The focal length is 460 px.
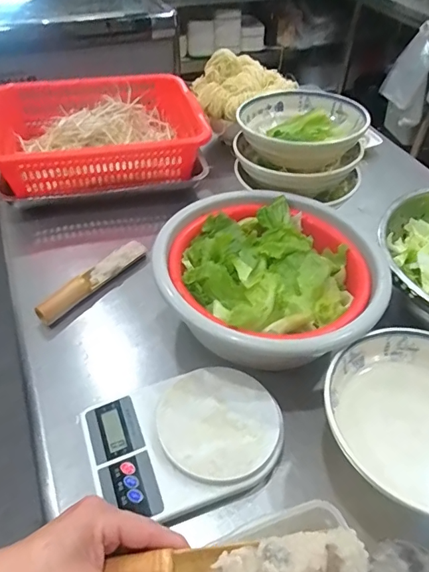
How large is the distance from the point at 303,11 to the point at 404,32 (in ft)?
1.852

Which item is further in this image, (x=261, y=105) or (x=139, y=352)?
(x=261, y=105)

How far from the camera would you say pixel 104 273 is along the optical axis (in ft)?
2.306

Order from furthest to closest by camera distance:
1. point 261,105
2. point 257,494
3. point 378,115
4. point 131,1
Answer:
point 378,115
point 131,1
point 261,105
point 257,494

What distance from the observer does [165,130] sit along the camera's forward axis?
93.8 centimetres

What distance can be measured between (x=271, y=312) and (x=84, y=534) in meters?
0.360

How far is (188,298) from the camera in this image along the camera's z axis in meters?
0.583

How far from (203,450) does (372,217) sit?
594 millimetres

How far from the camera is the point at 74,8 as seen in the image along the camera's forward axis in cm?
226.1

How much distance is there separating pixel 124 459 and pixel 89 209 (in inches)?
19.69

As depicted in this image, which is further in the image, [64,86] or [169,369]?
[64,86]

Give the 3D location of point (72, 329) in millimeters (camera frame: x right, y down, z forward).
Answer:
(-202, 62, 653)

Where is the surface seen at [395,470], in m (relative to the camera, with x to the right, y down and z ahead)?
(0.200, 0.204, 0.507)

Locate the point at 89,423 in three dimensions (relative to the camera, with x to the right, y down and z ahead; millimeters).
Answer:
(-147, 162, 540)

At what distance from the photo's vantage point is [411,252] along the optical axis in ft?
2.099

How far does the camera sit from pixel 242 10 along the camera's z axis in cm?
235.0

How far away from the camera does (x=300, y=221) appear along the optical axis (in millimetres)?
694

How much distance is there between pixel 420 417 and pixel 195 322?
28.7 cm

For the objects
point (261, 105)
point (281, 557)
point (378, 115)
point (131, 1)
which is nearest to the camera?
point (281, 557)

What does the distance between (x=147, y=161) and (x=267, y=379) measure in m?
0.452

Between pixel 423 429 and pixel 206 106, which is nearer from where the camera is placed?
pixel 423 429

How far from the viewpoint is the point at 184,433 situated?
19.89 inches

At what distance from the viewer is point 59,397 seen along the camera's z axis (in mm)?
577
